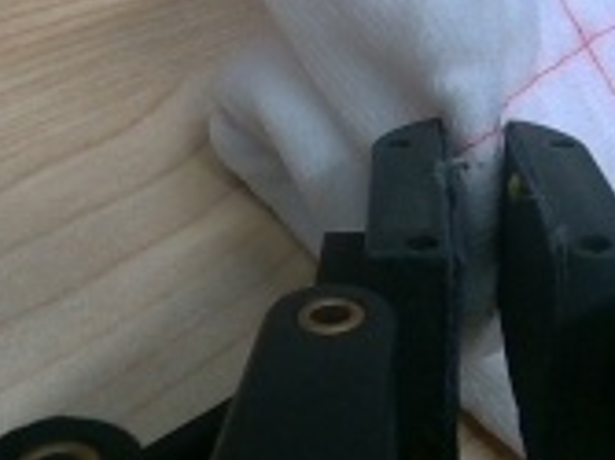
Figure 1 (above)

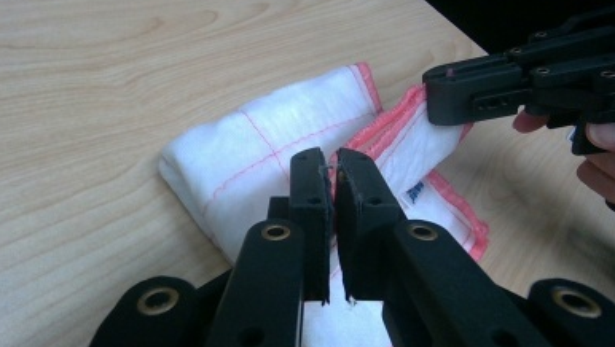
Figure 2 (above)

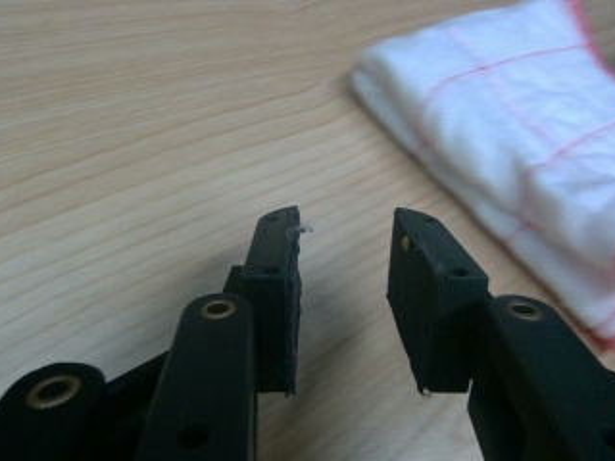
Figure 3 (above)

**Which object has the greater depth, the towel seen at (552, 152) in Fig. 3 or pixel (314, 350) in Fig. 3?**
towel seen at (552, 152) in Fig. 3

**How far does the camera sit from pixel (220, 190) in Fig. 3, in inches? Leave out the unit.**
5.3

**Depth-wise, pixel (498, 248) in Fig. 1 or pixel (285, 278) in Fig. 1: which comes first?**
pixel (498, 248) in Fig. 1

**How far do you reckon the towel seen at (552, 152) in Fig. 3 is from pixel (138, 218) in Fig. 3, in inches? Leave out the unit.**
5.5

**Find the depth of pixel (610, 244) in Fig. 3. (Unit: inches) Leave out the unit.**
4.7

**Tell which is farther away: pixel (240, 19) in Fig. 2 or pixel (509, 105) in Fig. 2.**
pixel (240, 19) in Fig. 2

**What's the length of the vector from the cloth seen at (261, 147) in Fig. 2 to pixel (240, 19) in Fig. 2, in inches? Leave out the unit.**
5.5

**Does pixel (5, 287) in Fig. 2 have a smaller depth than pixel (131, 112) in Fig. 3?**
yep

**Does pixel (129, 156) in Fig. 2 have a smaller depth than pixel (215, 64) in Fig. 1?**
nope

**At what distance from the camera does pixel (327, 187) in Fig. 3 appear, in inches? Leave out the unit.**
5.7

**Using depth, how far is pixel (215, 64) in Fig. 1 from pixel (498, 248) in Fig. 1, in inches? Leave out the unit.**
2.5

